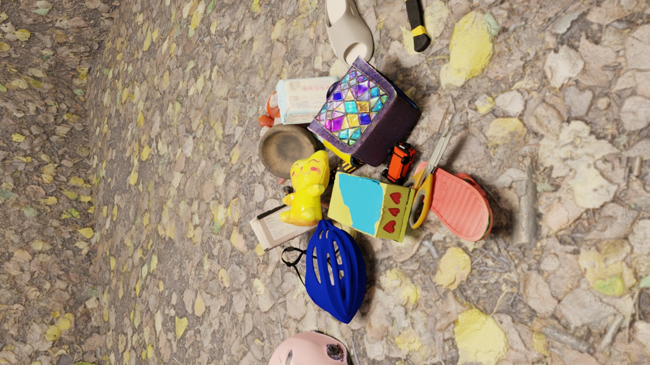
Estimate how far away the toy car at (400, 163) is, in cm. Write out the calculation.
Opposite edges: (408, 143), (390, 182)
Physical size across the view ≈ 9.7 cm
Size in the image = √((408 − 390)² + (182 − 143)²) = 43 px
Focal length ≈ 470 px
Depth = focal length × physical size / size in the image = 470 × 9.7 / 43 = 106.0 cm
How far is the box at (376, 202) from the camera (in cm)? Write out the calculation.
Opposite edges: (330, 197), (408, 216)
Physical size across the view ≈ 18.0 cm
Size in the image = √((408 − 330)² + (216 − 197)²) = 80 px
Depth = focal length × physical size / size in the image = 470 × 18.0 / 80 = 105.8 cm
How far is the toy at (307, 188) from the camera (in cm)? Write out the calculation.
Opposite edges: (318, 150), (303, 226)
Physical size across the view ≈ 19.3 cm
Size in the image = √((318 − 303)² + (226 − 150)²) = 77 px
Depth = focal length × physical size / size in the image = 470 × 19.3 / 77 = 117.8 cm
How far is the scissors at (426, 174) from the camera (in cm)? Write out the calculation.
Opposite edges: (449, 127), (417, 228)
Physical size across the view ≈ 22.1 cm
Size in the image = √((449 − 417)² + (228 − 127)²) = 106 px
Depth = focal length × physical size / size in the image = 470 × 22.1 / 106 = 98.0 cm
